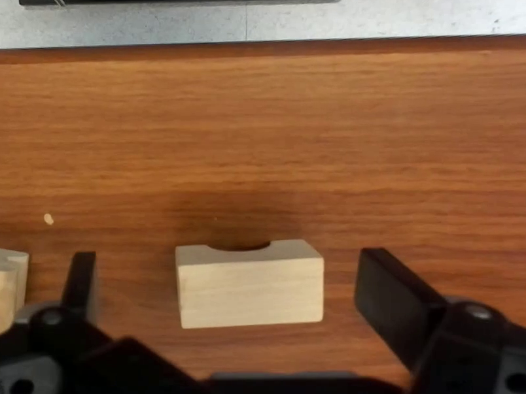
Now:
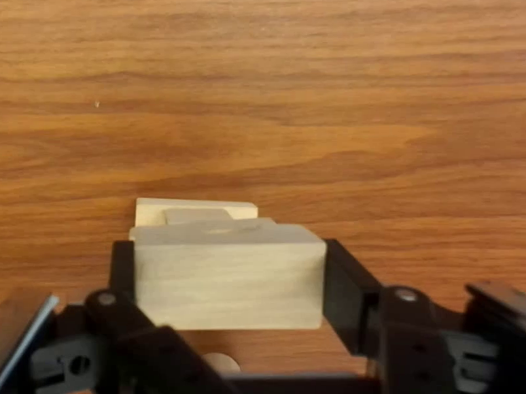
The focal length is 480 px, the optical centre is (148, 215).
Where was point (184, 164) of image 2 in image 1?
hidden
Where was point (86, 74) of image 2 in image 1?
[374, 247]
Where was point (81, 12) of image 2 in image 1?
[380, 189]
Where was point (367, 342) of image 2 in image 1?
on the gripper
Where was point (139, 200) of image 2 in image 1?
hidden
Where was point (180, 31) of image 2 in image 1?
[482, 210]
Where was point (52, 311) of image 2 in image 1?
on the gripper
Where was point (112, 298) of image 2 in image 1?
on the gripper
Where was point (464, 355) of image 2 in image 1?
on the gripper
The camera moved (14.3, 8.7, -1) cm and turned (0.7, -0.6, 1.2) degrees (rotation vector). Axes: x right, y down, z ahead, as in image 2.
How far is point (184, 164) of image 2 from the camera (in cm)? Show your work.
Match in image 1: hidden, so can't triangulate
Depth ≈ 24.9 cm
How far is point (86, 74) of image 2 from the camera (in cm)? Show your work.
Match in image 1: (374, 247)
Lens distortion: small
Without the rotation = (374, 247) rotated by (-0.7, 0.6, -1.2) degrees = (381, 248)
Disparity in x = 381 - 86 = 295 px
Pixels from centre = 381 - 148 = 233 px
Depth = (focal length · move right - pixels from centre · move ahead) / disparity = (480 · 14.3 - 233 · (-1)) / 295 = (6864 - (-233)) / 295 = 7097 / 295 = 24.1 cm
